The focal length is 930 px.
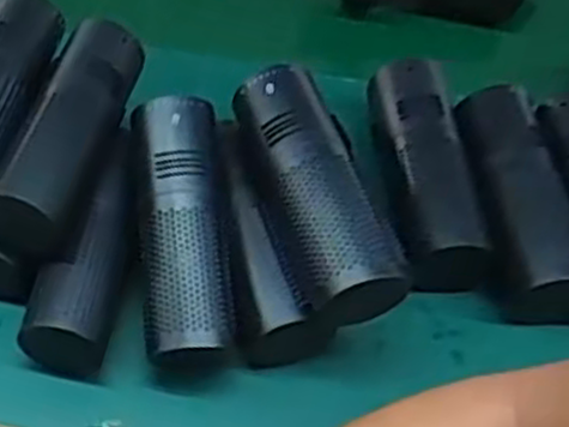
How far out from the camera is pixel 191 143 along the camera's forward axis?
57.2 centimetres

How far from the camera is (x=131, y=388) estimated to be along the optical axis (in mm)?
563

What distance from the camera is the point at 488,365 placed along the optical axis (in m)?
0.626

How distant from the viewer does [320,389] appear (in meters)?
0.601

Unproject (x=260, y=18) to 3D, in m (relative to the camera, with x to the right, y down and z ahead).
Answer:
(-0.026, -0.176, 0.868)

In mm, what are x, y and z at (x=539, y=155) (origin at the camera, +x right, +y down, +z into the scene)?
(164, -37, 674)

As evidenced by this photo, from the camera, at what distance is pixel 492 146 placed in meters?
0.671

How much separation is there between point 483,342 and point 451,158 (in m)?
0.121

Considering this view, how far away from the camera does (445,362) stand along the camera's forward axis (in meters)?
0.622

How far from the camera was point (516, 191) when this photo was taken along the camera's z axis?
2.128ft

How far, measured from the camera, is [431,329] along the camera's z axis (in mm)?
625

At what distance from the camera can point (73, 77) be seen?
1.833ft

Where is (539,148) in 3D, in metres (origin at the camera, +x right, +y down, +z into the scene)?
(0.164, -0.042, 0.676)
